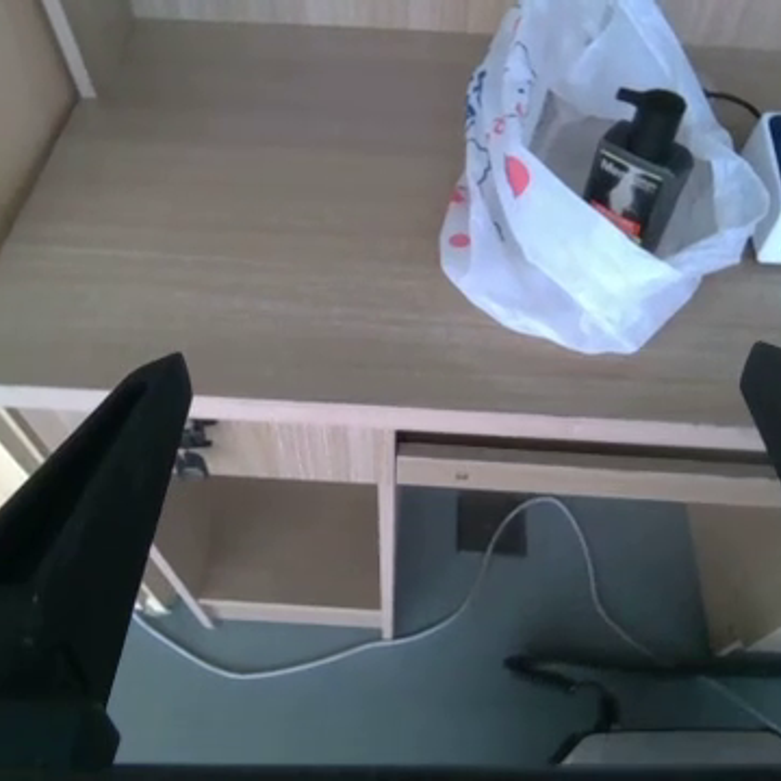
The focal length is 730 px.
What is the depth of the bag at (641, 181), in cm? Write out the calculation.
Actual size: about 21.2 cm
Edge pixels: (467, 150), (766, 203)
Size in pixels = sqrt((766 - 467)^2 + (203 - 150)^2) = 304 px
Depth = focal length * actual size / size in pixels = 730 * 21.2 / 304 = 50.9 cm
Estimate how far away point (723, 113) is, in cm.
67.0
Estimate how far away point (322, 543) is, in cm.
103.8
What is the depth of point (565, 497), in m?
1.198
